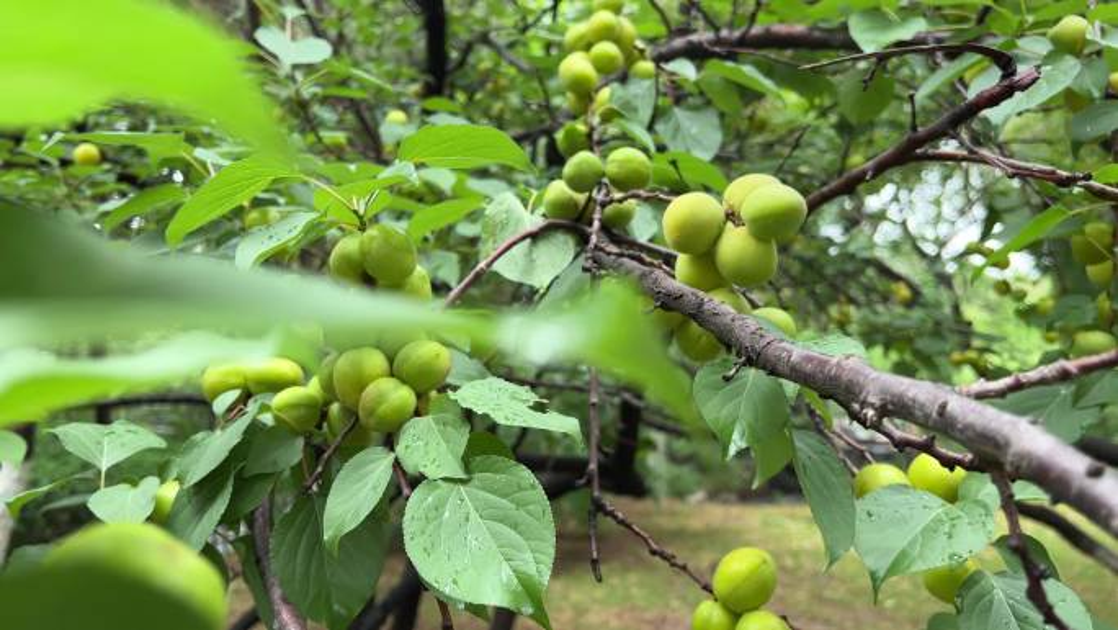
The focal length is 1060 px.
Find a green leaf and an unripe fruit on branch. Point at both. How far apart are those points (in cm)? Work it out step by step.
Green leaf: pixel (826, 491), depth ≈ 54.0 cm
Unripe fruit on branch: pixel (744, 580), depth ≈ 58.6 cm
Gap in the image plane ≈ 6.6 cm
Depth gap = 58.6 - 54.0 = 4.6 cm
Straight-line distance = √(gap in the image plane² + depth gap²) = √(6.6² + 4.6²) = 8.0 cm
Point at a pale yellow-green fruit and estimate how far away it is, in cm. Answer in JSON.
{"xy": [693, 223], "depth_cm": 59.6}
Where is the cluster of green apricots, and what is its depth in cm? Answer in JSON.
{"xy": [731, 251], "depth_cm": 59.1}
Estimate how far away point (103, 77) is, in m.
0.23
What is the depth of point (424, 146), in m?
0.57
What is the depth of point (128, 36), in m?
0.23
